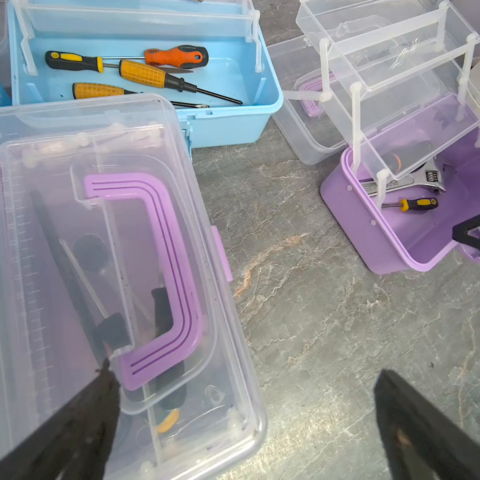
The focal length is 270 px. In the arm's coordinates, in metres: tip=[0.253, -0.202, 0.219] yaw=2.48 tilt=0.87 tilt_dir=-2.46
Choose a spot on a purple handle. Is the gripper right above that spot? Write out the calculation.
Purple handle: at (144, 362)
Where the gripper would land: (187, 359)
Offset right in the image ≈ -0.036 m
Offset up in the image ≈ 0.004 m
Image right, in the arm's axes = (cos(yaw), sin(yaw)) = (cos(2.48), sin(2.48)) = (-0.789, 0.614)
Image up, in the arm's axes = (-sin(yaw), cos(yaw)) = (-0.614, -0.789)
Move = offset right · image right + offset up · image up = -0.036 · (-0.789, 0.614) + 0.004 · (-0.614, -0.789) = (0.026, -0.025) m
New position = tip + move = (0.253, -0.202) + (0.026, -0.025) = (0.279, -0.227) m
Length of the move = √(0.026² + (-0.025)²) = 0.036 m
Lined up (within 0.02 m)? 0.036 ≥ 0.02, so no
